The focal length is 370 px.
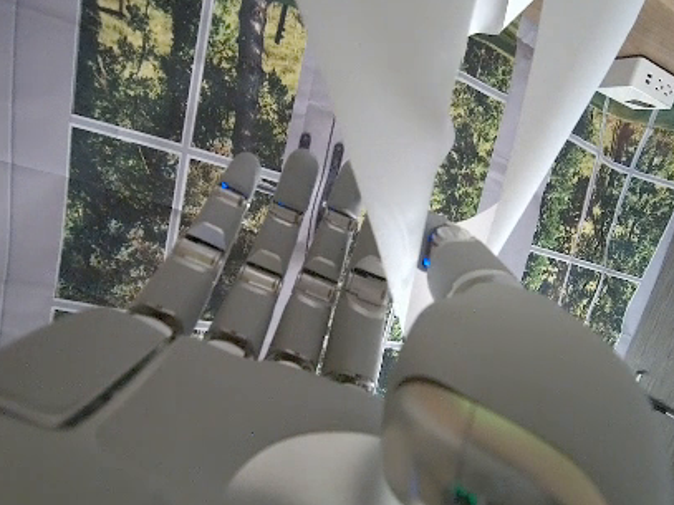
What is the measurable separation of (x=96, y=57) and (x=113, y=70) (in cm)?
1.7

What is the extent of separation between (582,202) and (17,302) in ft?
3.033

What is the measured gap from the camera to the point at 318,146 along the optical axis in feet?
1.655

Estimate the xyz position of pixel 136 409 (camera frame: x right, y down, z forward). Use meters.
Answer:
(-0.032, 0.023, 0.058)

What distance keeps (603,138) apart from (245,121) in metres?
0.693

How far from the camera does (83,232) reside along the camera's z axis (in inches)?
17.55

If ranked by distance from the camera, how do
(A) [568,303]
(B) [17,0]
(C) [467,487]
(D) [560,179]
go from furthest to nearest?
(A) [568,303] > (D) [560,179] > (B) [17,0] > (C) [467,487]

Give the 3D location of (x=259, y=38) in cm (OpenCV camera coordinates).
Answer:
(-9.4, -23.7, 46.1)

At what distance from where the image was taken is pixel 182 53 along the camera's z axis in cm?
43.7

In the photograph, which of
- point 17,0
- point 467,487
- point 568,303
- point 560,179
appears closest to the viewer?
point 467,487

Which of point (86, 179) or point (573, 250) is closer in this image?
point (86, 179)

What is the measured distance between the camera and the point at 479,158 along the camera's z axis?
0.602m

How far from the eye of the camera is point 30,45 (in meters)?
0.385

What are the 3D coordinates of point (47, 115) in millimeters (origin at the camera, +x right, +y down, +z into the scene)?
(-308, -134, 405)

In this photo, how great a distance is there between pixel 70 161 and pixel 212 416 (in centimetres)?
47.6

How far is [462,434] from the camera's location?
47 mm

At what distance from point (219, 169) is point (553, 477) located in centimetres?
48.2

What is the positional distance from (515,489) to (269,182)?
0.475m

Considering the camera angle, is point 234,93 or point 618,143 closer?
point 234,93

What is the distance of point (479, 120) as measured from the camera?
591 millimetres

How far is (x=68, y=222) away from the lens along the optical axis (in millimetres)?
440

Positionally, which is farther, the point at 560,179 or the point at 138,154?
the point at 560,179

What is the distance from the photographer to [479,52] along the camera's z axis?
0.573m
